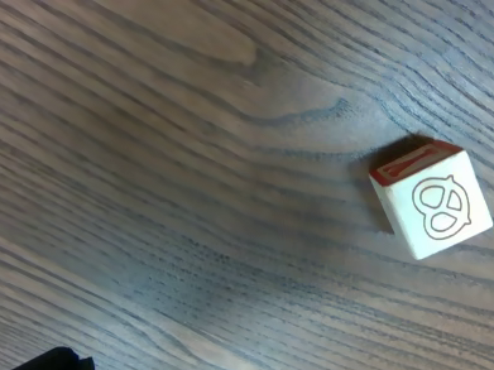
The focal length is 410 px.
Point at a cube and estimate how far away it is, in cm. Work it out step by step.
Pixel: (427, 187)
Edges: (389, 218), (475, 178)
Size in the image = sqrt((475 - 389)^2 + (218 - 178)^2) = 95 px
Real size: about 3.1 cm
Distance from the camera = focal length * real size / size in the image = 410 * 3.1 / 95 = 13.4 cm
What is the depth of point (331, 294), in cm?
18.5
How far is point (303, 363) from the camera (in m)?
0.196
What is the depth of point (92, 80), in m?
0.157
